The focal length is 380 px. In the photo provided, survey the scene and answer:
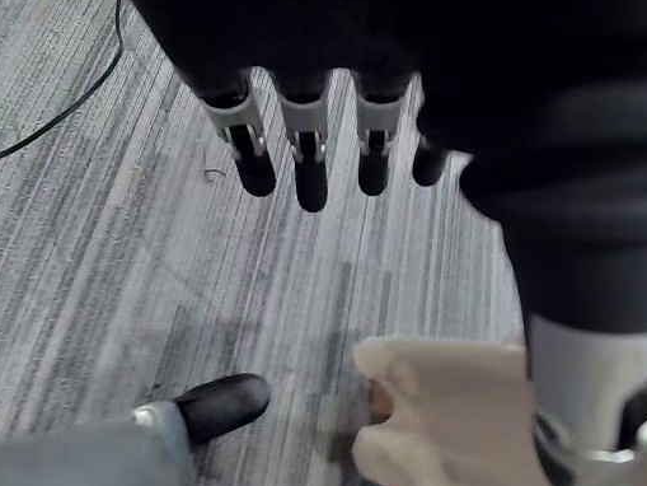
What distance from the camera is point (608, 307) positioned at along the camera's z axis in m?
0.059

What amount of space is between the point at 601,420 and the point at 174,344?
0.551 meters

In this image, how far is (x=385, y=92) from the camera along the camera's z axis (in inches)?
5.14

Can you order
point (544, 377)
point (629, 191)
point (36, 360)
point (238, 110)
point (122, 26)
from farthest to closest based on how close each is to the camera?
point (122, 26) → point (36, 360) → point (238, 110) → point (544, 377) → point (629, 191)

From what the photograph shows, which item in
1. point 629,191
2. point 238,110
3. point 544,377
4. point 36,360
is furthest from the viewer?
point 36,360

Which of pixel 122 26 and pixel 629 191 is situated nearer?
pixel 629 191

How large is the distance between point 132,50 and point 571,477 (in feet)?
2.604

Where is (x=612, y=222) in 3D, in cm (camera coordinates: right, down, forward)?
(4.0, -0.3, 5.1)

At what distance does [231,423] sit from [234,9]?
523 mm

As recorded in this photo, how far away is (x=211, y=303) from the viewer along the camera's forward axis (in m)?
0.572

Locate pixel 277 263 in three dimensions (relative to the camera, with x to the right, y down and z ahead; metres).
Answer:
(-0.072, 0.034, 0.611)

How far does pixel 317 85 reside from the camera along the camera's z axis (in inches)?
4.77

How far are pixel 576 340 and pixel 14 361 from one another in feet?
2.054

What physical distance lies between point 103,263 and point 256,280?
0.209 m

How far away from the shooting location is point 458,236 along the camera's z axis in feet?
2.314

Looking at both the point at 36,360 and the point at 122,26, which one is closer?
the point at 36,360

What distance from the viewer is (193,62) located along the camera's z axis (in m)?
0.087

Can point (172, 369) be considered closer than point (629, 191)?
No

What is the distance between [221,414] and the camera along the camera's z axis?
1.632 feet

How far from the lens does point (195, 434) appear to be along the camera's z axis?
0.490 m

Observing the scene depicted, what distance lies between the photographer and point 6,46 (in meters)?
0.631

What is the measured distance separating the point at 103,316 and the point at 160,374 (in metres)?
0.111

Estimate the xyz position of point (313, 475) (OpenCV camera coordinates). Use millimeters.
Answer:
(-14, 323, 529)
